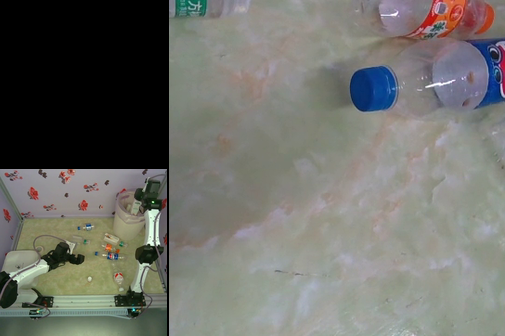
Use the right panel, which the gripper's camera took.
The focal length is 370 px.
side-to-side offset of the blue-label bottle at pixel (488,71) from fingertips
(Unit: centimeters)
11.9 cm to the right.
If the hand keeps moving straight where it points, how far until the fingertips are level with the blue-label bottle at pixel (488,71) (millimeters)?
197 mm.
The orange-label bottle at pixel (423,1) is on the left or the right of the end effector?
Right.
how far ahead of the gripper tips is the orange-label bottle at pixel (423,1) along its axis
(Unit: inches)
8.7 in.
